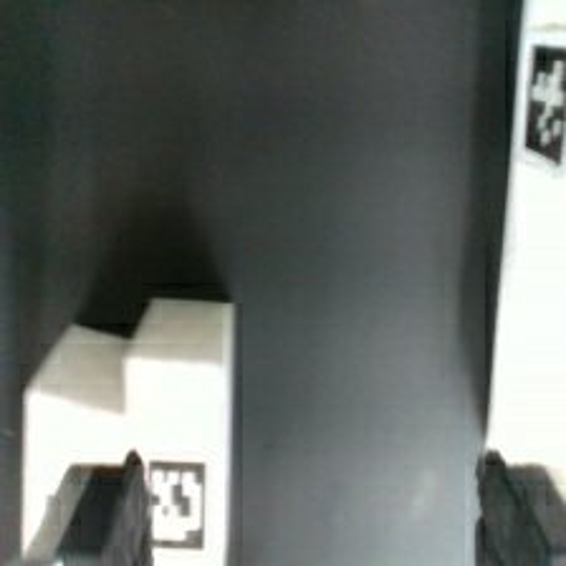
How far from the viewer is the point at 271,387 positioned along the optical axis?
0.536 feet

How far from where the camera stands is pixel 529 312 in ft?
0.536

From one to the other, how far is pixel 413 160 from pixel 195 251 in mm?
84

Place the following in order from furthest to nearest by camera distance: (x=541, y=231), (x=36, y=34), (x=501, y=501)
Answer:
(x=541, y=231)
(x=36, y=34)
(x=501, y=501)

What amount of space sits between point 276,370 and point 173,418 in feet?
0.152

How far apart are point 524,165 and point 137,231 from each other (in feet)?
0.476

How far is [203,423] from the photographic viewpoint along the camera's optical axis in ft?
0.427

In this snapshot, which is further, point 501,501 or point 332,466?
point 332,466

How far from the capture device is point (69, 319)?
153 mm

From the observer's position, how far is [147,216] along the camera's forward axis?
147 mm

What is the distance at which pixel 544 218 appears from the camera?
0.156 metres

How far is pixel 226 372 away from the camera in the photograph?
13.8cm

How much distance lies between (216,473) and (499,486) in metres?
0.087

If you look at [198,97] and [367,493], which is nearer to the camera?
[198,97]

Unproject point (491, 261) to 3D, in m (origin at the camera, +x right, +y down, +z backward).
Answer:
(0.081, -0.004, -0.158)

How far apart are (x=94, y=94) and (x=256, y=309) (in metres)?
0.071

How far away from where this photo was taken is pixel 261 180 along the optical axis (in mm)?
147

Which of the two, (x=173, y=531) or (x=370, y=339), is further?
(x=370, y=339)

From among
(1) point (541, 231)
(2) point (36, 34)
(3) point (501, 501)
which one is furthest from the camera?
(1) point (541, 231)

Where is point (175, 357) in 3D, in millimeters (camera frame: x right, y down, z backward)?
(-36, 14, -128)

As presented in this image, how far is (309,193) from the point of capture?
0.489 feet

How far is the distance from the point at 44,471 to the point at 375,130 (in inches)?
5.09

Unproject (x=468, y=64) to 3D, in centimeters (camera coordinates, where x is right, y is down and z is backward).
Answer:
(6.5, -4.3, -14.3)
